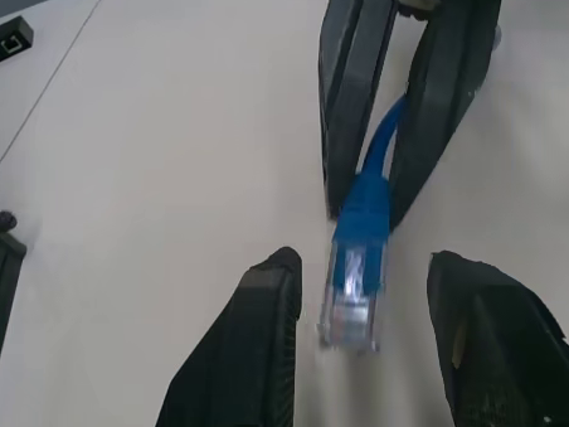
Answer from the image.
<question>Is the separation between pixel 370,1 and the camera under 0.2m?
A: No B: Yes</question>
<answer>B</answer>
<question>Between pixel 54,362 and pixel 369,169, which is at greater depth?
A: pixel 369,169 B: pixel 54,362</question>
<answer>B</answer>
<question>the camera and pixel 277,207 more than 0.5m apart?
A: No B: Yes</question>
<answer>A</answer>
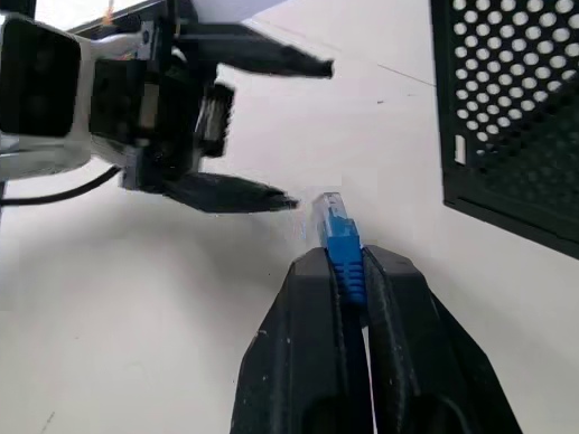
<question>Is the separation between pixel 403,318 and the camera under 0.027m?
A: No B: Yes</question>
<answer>A</answer>
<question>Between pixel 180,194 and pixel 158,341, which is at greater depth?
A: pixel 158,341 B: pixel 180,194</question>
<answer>A</answer>
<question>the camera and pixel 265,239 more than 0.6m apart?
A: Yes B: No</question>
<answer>B</answer>
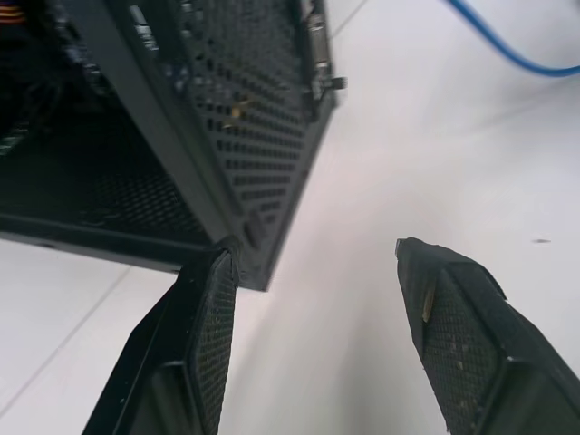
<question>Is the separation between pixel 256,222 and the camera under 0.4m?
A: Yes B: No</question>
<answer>A</answer>
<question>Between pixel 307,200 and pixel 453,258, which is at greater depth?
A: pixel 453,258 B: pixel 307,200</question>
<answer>B</answer>
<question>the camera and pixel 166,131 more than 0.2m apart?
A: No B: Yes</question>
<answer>A</answer>
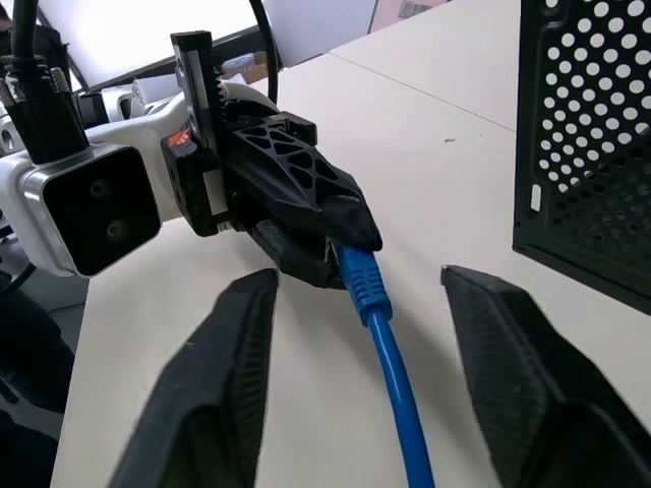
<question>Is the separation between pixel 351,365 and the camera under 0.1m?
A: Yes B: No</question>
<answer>B</answer>
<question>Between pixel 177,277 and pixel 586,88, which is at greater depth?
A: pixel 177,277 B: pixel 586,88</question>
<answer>A</answer>
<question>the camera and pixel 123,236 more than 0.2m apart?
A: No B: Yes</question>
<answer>A</answer>
